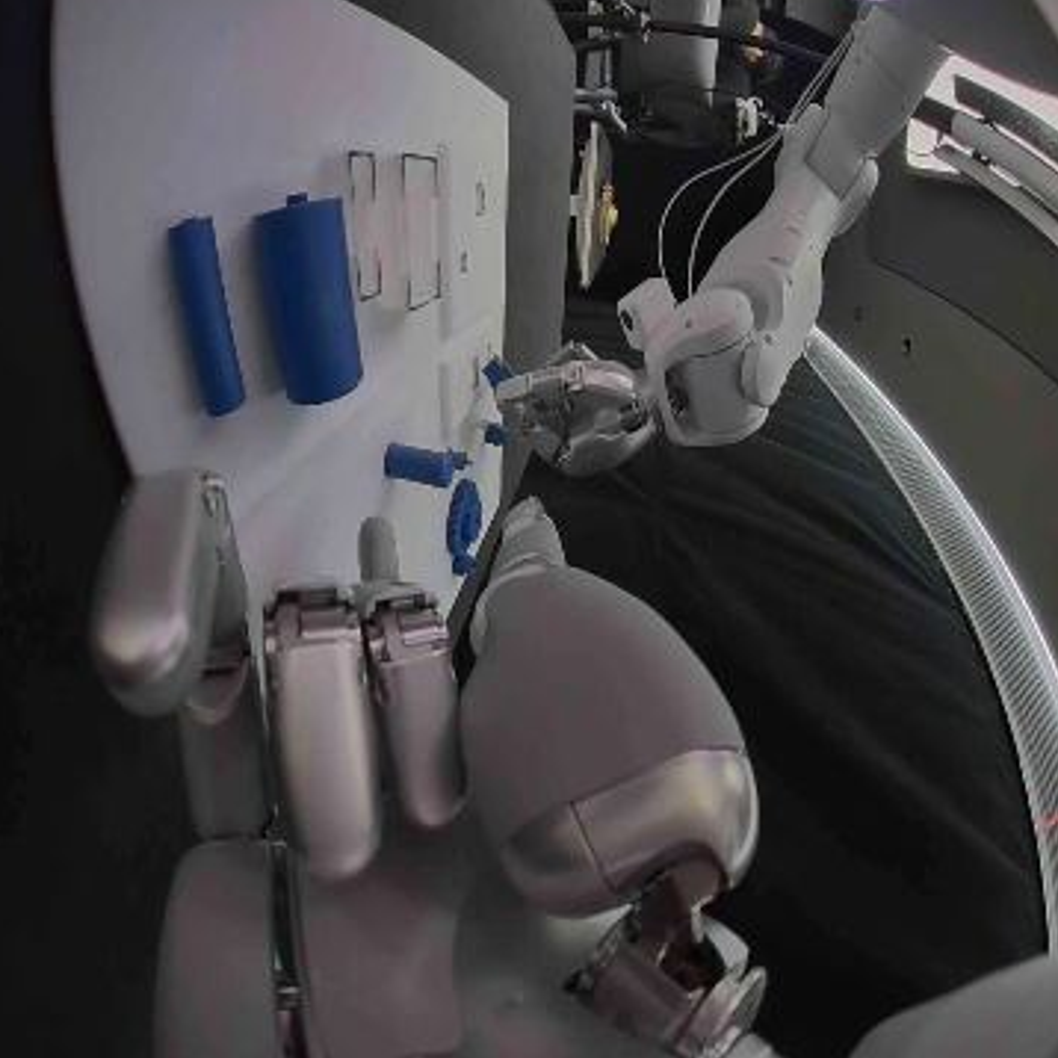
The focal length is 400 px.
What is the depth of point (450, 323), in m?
0.27
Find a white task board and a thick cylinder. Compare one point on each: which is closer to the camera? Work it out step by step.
White task board: at (231, 140), depth ~ 9.0 cm
Thick cylinder: at (305, 273), depth ~ 11.2 cm
Comparison: 9.0 < 11.2
Answer: white task board
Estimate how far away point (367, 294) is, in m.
0.17
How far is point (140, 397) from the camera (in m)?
0.09
